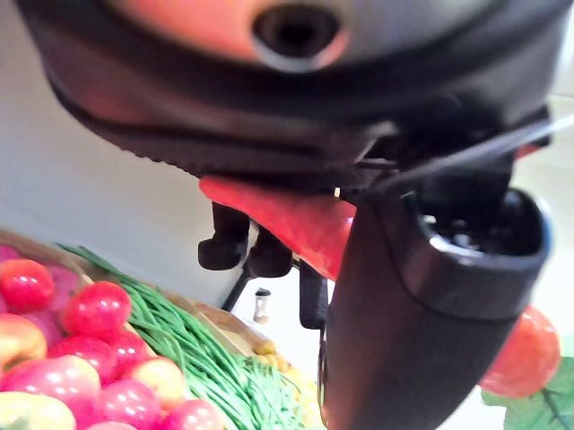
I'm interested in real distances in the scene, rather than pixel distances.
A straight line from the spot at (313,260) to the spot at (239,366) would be 613 mm long.
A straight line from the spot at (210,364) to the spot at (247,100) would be 556 mm long.
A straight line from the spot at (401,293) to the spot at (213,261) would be 122 mm long.
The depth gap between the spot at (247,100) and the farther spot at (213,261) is 107 mm.
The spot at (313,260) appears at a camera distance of 78 mm.
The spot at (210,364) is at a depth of 501 mm.
